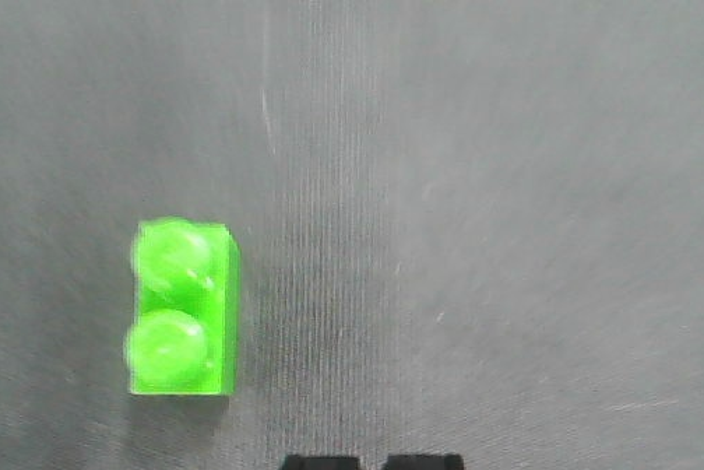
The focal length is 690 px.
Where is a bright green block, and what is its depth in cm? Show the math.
Location: (186, 265)
Edge pixels: (178, 393), (187, 221)
Span in the image = √((187 − 178)² + (393 − 221)²) = 172 px
True span ≈ 6.1 cm
Depth = focal length × true span / span in the image = 690 × 6.1 / 172 = 24.5 cm
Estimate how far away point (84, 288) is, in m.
0.29
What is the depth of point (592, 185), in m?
0.30
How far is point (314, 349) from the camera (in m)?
0.29
